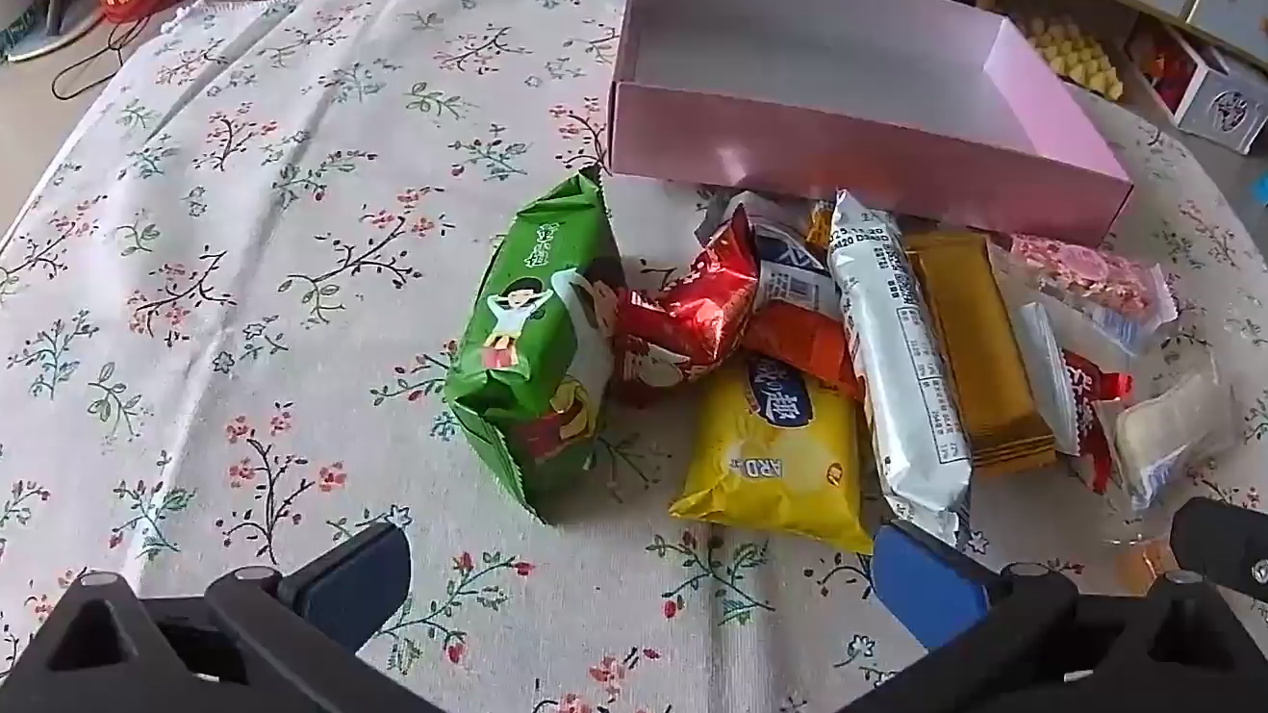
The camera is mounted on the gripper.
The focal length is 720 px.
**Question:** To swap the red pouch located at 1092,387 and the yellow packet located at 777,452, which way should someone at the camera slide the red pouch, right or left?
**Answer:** left

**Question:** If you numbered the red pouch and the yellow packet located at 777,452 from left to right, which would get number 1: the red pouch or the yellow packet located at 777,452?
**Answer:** the yellow packet

